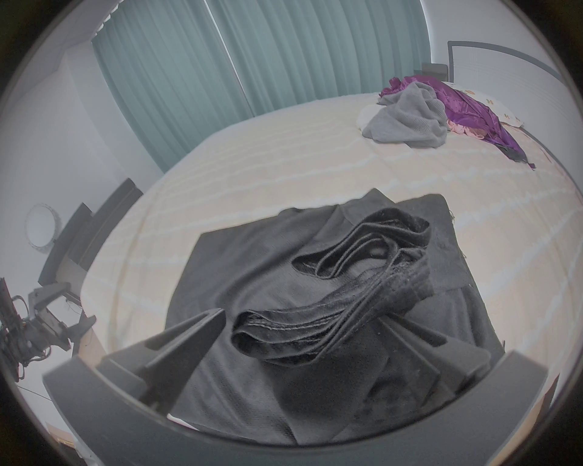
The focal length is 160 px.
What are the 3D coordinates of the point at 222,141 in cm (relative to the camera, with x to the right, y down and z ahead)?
(-36.5, -48.8, 72.0)

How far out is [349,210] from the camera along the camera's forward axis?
6.42 inches

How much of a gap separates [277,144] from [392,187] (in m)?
0.33

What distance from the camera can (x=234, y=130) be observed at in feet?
2.77

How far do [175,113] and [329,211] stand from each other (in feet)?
6.81

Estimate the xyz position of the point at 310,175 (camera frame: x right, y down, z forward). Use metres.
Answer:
(0.032, -0.095, 0.248)

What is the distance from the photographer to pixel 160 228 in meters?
0.30

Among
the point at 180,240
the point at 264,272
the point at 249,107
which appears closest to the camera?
the point at 264,272

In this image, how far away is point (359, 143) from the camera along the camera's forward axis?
27.1 centimetres

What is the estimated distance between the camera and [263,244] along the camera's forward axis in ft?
0.54

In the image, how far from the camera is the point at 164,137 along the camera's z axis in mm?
1406

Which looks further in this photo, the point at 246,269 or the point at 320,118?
the point at 320,118

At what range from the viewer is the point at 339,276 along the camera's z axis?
4.67 inches

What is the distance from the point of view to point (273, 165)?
1.024 ft

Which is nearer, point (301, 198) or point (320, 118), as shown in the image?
point (301, 198)

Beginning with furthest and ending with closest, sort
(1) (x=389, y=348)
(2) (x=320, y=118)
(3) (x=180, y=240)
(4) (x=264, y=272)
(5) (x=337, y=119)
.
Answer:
1. (2) (x=320, y=118)
2. (5) (x=337, y=119)
3. (3) (x=180, y=240)
4. (4) (x=264, y=272)
5. (1) (x=389, y=348)

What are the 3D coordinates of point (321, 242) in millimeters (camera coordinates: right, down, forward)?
(28, 9, 145)

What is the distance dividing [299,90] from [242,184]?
1359mm

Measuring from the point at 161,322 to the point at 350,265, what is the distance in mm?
233

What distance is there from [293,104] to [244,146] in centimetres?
109.1

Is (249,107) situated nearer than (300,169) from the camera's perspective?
No

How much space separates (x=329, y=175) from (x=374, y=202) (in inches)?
3.85

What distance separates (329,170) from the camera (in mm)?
245
